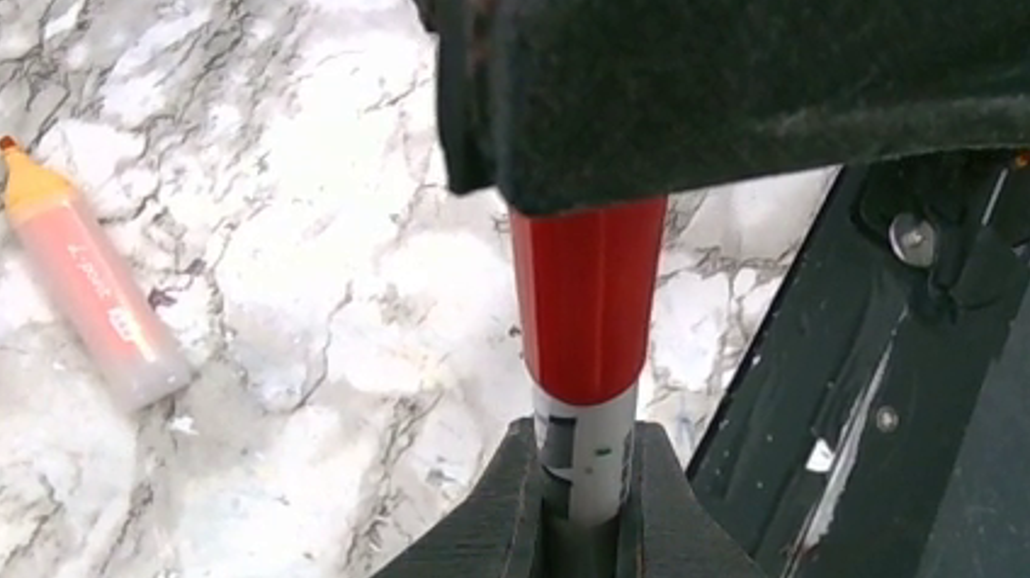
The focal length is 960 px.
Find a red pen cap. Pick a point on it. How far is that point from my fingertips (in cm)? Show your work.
Where the fingertips would meet: pixel (596, 443), depth ≈ 14.9 cm
Red pen cap: pixel (586, 263), depth ≈ 7.2 cm
Forward = object depth - fingertip depth = 7.2 - 14.9 = -7.7 cm
Right of the fingertips ≈ 0.3 cm
Down from the fingertips ≈ -2.3 cm
Straight-line distance = sqrt(forward^2 + right^2 + down^2) = sqrt((-7.7)^2 + 0.3^2 + (-2.3)^2) = 8.0 cm
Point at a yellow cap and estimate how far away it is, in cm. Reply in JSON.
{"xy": [35, 183], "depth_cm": 32.0}
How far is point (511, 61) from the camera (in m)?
0.045
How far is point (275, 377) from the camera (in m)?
0.351
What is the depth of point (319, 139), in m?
0.379
